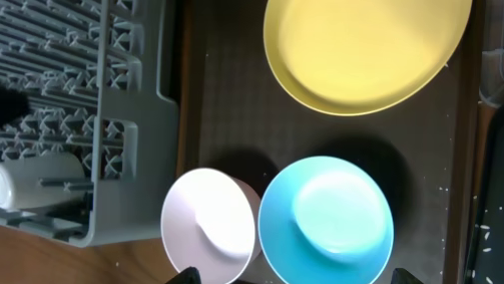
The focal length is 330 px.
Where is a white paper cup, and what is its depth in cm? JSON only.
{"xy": [17, 193], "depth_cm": 38.6}
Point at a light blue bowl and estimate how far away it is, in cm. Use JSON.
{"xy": [327, 235], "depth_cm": 31.6}
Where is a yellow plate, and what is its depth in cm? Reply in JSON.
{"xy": [358, 49], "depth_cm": 30.4}
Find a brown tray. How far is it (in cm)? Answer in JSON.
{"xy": [250, 131], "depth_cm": 35.7}
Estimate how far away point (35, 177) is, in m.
0.401
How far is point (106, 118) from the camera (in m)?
0.327
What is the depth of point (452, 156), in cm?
27.1
